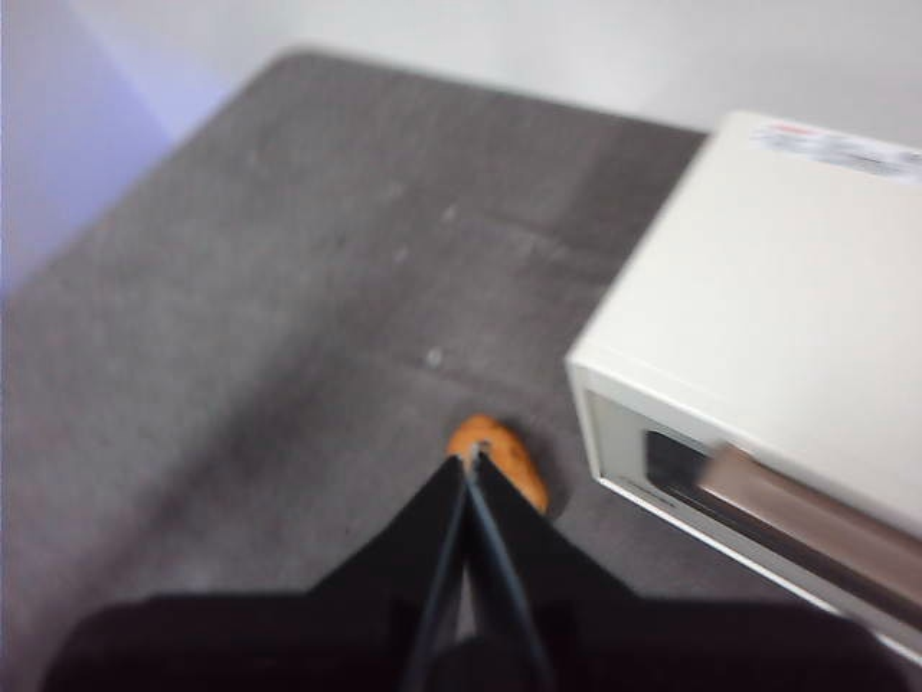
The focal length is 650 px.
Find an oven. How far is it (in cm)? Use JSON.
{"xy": [764, 317], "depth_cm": 32.1}
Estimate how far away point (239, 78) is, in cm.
109.9
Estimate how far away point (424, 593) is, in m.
0.080
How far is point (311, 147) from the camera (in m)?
0.806
